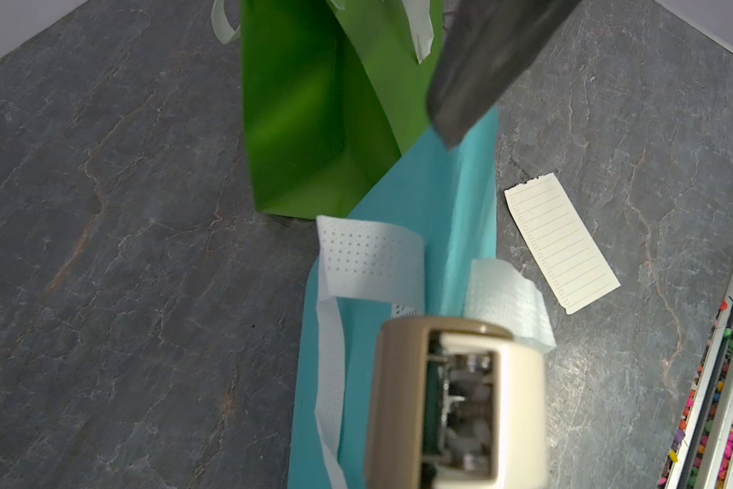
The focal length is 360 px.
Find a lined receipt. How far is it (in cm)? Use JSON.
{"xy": [569, 258], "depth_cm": 37.1}
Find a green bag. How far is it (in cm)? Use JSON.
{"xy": [336, 76], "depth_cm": 23.1}
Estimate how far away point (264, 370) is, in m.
0.299
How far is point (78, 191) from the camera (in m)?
0.316
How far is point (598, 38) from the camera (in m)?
0.467
